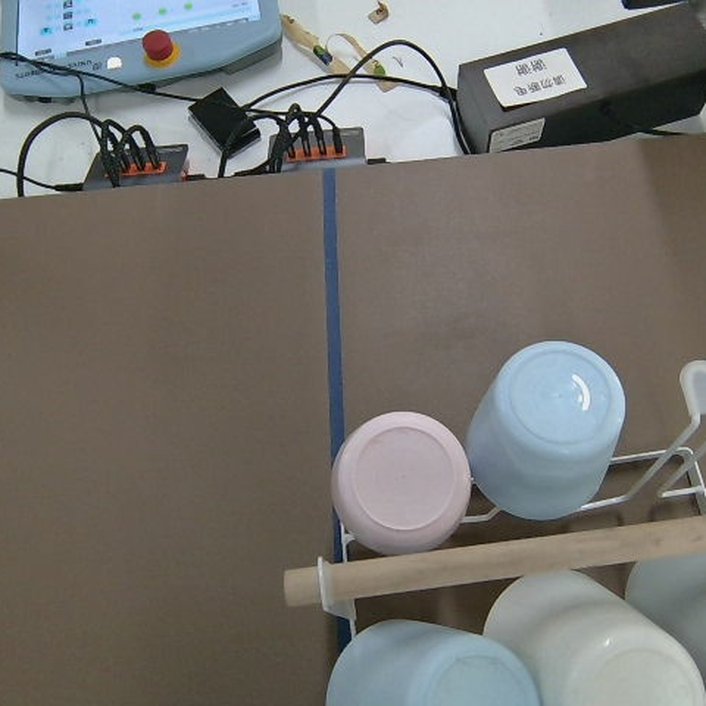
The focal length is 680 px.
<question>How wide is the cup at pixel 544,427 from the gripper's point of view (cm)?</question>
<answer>6.2 cm</answer>
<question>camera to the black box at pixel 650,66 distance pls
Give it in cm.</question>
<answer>60.8 cm</answer>
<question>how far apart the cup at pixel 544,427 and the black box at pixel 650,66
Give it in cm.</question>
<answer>45.9 cm</answer>
